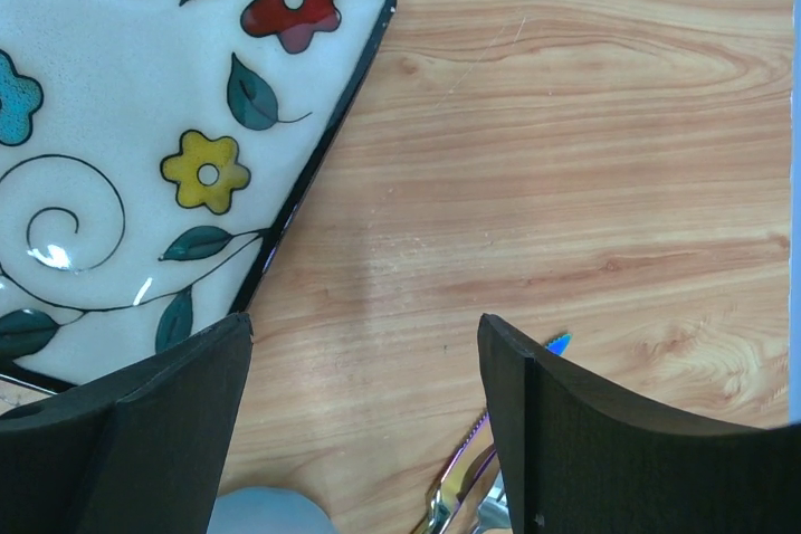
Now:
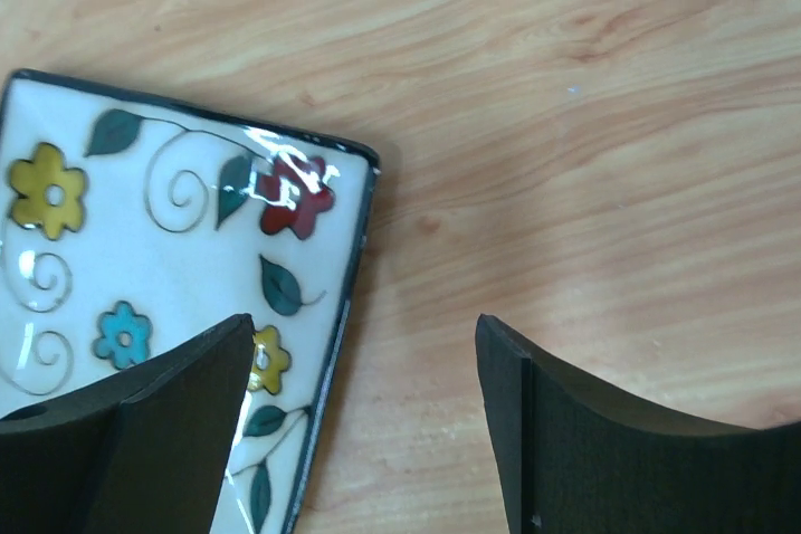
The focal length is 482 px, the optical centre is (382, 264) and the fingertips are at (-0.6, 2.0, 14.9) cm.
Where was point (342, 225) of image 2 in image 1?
[344, 51]
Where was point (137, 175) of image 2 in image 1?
out of view
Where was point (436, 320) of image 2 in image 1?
[399, 157]
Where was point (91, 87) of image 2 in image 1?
out of view
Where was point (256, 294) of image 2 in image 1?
[217, 97]
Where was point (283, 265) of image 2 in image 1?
[259, 73]
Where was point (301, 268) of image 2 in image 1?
[282, 82]
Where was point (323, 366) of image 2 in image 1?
[292, 192]
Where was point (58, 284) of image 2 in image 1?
out of view
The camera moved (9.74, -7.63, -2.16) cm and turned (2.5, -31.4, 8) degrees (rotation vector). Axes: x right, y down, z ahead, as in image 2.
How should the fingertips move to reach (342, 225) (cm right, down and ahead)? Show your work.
Same point in image 1: (344, 51)
Lens distortion: small
Without the rotation = (344, 51) rotated by (-2.5, 31.4, -8) degrees = (591, 45)
Parallax in x = 591 − 342 = 249 px
Pixels from centre = 591 − 382 = 209 px
Depth = (focal length × move right − pixels from centre × move ahead) ÷ parallax = (482 × 9.74 − 209 × (-2.16)) ÷ 249 = (4694.68 − (-451.44)) ÷ 249 = 5146.12 ÷ 249 = 20.7 cm
Right of the camera = (x − centre x) × depth ÷ focal length = (342 − 382) × 20.7 ÷ 482 = -1.7 cm
Down from the camera = (y − centre y) × depth ÷ focal length = (225 − 264) × 20.7 ÷ 482 = -1.7 cm
From the fingertips = (right, down, depth) − fingertips = (-1.7, -1.7, 20.7) − (-0.6, 2.0, 14.9) = (-1.1, -3.7, 5.8) cm
Between the fingers? no
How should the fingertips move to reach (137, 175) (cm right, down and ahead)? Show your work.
Same point in image 1: out of view, so can't triangulate
Depth by eye ≈ 23.8 cm
Right of the camera = (x − centre x) × depth ÷ focal length = (137 − 382) × 23.8 ÷ 482 = -12.1 cm
Down from the camera = (y − centre y) × depth ÷ focal length = (175 − 264) × 23.8 ÷ 482 = -4.4 cm
From the fingertips = (right, down, depth) − fingertips = (-12.1, -4.4, 23.8) − (-0.6, 2.0, 14.9) = (-11.5, -6.4, 8.9) cm
Between the fingers? no
